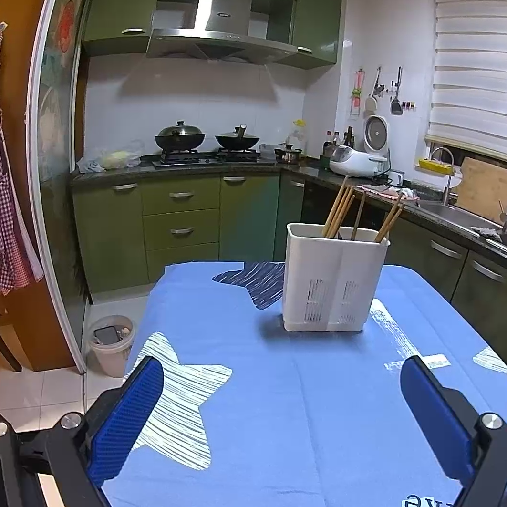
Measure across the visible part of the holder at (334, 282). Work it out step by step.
Physical size ≈ 14.0 cm
Edges: (284, 276), (377, 282)
Apparent size = √((377 − 284)² + (282 − 276)²) = 93 px
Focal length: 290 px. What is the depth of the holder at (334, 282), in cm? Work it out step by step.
Depth = focal length × physical size ÷ apparent size = 290 × 14.0 ÷ 93 = 43.7 cm
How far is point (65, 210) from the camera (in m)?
1.174
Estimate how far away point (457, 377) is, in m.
0.378
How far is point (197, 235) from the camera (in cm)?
173.9
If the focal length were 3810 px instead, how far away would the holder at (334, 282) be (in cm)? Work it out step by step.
Depth = focal length × physical size ÷ apparent size = 3810 × 14.0 ÷ 93 = 573.5 cm
